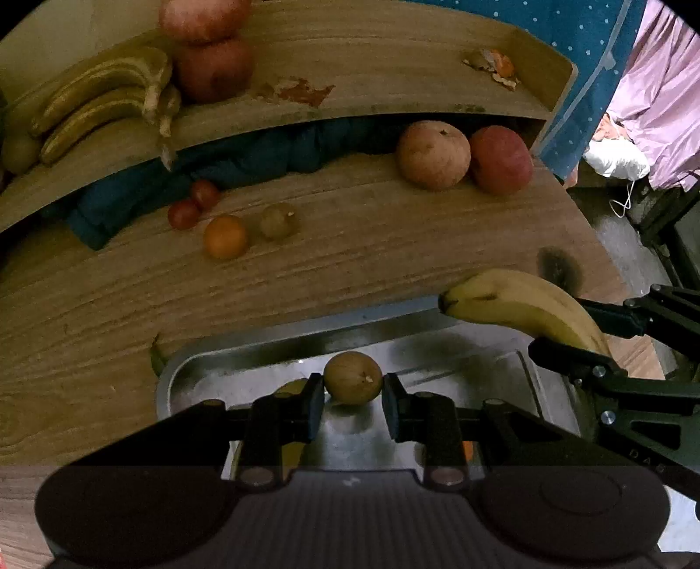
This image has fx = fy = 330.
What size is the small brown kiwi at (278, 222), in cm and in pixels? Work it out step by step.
Actual size ≈ 2.6 cm
Edge pixels: (273, 204), (283, 238)
Apparent size = √((283 − 273)² + (238 − 204)²) = 35 px
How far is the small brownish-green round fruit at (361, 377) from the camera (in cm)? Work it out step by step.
Actual size ≈ 2.8 cm
Edge pixels: (323, 377), (382, 377)
Apparent size = 382 − 323 = 59 px
Distance = focal length × actual size ÷ apparent size = 330 × 2.8 ÷ 59 = 15.7 cm
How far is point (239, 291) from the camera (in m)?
0.219
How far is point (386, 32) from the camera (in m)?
0.246
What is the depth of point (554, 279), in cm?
25.2
